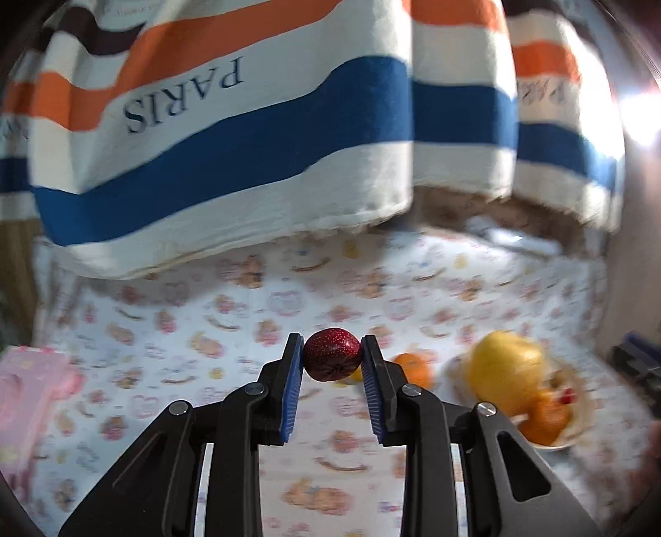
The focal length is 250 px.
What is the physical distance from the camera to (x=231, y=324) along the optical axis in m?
0.275

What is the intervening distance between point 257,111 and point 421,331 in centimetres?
29.9

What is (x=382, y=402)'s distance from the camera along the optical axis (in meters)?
0.072

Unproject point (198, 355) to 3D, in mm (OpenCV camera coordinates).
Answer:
(-155, 94, 261)

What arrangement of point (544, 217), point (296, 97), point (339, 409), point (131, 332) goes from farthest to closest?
point (544, 217), point (131, 332), point (339, 409), point (296, 97)

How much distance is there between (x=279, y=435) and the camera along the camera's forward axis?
0.203 ft

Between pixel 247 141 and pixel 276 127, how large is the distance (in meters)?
0.025

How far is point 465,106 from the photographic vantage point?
0.562 feet

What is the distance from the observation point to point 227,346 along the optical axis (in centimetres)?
27.4

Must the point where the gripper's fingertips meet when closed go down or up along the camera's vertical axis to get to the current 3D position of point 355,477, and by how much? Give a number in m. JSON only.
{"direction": "down", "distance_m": 0.118}

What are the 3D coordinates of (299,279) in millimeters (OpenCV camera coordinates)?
(-31, 4, 265)

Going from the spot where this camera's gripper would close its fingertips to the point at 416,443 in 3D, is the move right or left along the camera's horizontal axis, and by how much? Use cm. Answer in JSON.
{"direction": "right", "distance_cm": 2.2}

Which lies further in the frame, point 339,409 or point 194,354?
point 194,354

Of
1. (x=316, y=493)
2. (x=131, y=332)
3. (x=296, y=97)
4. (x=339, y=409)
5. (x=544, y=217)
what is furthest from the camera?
(x=544, y=217)

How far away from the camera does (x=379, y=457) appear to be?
166 millimetres

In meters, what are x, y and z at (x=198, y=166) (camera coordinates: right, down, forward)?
(-0.106, -0.089, 0.173)

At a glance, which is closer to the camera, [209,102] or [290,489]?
[290,489]

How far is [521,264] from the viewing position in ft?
0.910

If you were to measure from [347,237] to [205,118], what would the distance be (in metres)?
0.180

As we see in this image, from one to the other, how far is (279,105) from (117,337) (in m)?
0.337

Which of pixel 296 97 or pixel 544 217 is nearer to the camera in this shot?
pixel 296 97

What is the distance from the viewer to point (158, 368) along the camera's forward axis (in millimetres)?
227

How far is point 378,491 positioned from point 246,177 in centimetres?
26.0

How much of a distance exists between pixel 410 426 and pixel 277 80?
0.230m

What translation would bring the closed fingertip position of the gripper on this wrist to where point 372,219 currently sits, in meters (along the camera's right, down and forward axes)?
(0.027, -0.069, 0.021)

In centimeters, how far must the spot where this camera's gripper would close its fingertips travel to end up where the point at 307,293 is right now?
14.3

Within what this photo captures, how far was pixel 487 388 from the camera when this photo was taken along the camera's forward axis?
0.180 m
